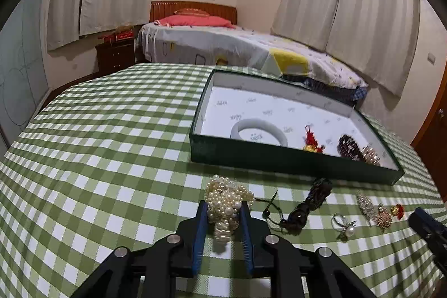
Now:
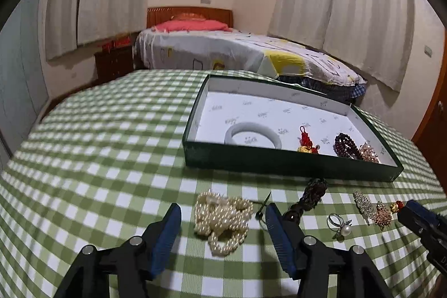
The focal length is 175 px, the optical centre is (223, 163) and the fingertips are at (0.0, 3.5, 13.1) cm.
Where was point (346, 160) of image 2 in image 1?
[349, 162]
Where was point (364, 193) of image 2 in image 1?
[366, 195]
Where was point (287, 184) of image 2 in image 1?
[293, 183]
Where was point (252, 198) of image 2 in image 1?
[259, 196]
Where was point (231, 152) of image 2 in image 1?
[238, 148]
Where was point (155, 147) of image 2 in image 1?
[158, 140]
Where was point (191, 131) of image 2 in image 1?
[197, 125]
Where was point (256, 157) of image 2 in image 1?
[262, 154]
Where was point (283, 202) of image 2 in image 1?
[289, 201]
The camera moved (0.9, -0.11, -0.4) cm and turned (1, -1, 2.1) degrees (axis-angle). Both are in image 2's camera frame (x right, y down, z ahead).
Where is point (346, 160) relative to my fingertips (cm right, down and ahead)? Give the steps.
In image 1: (349, 162)
Lens distortion: too large to triangulate
Depth by eye ≈ 15.7 cm
Right of the camera ≈ 13.5 cm
Down from the camera ≈ -0.3 cm
From the fingertips = (right, down, depth) − fingertips = (13.5, -0.3, 15.7) − (0.0, 3.5, 13.1) = (13.5, -3.8, 2.6) cm
Would closing now pinch that exact spot? no
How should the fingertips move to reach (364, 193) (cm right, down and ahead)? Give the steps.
In image 1: (366, 195)
Lens distortion: too large to triangulate
Depth by eye ≈ 17.0 cm
Right of the camera ≈ 18.3 cm
Down from the camera ≈ 4.0 cm
From the fingertips = (right, down, depth) − fingertips = (18.3, 4.0, 17.0) − (0.0, 3.5, 13.1) = (18.3, 0.5, 3.9) cm
Would closing now pinch that exact spot? no
